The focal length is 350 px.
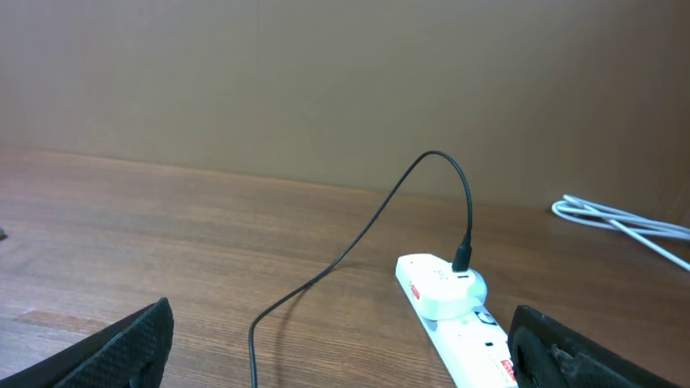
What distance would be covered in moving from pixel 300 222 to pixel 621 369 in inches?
18.09

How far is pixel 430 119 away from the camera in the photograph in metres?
0.570

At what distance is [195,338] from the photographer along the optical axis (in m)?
0.309

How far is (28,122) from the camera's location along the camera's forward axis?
674 millimetres

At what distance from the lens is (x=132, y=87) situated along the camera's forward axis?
61.7 centimetres

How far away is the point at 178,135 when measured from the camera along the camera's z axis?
2.111 feet

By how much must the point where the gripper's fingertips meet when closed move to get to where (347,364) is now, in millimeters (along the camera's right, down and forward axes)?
(5, 112, 203)

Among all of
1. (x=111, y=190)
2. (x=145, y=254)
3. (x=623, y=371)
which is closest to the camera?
(x=623, y=371)

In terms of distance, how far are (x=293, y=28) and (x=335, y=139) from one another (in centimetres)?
18.7

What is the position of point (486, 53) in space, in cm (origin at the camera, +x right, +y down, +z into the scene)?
(21.6, -20.9, 51.8)

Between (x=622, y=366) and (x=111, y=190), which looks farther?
(x=111, y=190)

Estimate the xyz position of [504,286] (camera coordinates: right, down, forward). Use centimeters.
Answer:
(19.1, 10.9, 40.9)

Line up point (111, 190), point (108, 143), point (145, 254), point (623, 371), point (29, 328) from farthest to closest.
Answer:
point (108, 143)
point (111, 190)
point (145, 254)
point (29, 328)
point (623, 371)

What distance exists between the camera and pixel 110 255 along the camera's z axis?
405 mm

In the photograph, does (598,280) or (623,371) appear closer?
(623,371)

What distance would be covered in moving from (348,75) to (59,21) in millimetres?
498

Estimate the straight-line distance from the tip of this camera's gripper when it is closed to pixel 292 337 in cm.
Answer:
24.8

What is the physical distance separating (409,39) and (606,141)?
35.1cm

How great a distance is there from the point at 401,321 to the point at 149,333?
0.984ft

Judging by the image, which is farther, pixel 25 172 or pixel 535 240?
pixel 25 172

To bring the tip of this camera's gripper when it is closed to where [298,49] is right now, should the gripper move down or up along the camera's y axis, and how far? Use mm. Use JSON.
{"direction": "up", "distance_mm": 263}

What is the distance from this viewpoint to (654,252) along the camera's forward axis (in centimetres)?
50.1

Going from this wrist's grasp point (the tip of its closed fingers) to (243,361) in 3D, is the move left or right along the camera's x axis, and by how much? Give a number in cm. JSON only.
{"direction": "left", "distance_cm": 8.2}

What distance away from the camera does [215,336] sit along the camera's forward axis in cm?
31.3

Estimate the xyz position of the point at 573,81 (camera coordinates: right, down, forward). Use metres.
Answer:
(0.346, -0.167, 0.517)

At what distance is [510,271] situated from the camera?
437mm

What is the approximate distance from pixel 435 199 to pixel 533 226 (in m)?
0.158
